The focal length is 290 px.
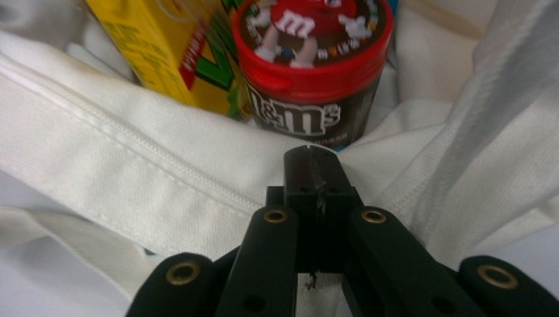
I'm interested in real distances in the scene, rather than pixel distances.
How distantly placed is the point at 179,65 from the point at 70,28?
12.3cm

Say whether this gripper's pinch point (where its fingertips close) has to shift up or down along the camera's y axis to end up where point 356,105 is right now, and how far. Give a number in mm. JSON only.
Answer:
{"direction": "up", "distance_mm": 31}

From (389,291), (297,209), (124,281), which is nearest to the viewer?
(389,291)

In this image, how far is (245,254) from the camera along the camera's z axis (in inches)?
2.37

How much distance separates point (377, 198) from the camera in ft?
0.32

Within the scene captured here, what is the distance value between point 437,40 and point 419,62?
0.02 m

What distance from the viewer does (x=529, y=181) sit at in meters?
0.09

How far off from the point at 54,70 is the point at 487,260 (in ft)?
0.52

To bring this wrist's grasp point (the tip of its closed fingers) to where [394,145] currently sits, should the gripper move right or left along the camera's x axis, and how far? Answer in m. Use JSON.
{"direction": "right", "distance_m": 0.036}

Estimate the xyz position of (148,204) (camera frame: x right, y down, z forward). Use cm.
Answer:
(-4.7, 1.6, 10.4)

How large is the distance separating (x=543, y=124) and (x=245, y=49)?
107 mm

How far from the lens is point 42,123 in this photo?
10.9 centimetres

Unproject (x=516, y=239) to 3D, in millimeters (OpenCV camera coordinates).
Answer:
(107, 36, 127)

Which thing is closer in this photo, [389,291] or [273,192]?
[389,291]

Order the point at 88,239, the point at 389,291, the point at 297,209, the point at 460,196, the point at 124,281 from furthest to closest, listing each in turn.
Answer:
the point at 88,239 → the point at 124,281 → the point at 460,196 → the point at 297,209 → the point at 389,291

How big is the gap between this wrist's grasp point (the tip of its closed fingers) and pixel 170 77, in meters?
0.07

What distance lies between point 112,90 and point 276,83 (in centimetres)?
6.6

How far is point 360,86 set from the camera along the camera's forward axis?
0.365 feet

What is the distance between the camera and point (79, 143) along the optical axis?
10.7 cm

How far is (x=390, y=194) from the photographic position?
95 mm

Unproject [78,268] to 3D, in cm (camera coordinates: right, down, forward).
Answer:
(-10.1, 5.5, 14.3)

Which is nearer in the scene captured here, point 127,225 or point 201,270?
point 201,270

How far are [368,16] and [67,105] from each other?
4.76 inches

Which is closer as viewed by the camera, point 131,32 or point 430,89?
point 131,32

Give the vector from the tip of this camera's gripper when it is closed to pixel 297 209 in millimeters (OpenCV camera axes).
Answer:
(-4, 6, -32)

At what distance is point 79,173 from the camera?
106 mm

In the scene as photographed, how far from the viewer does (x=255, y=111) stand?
0.13 m
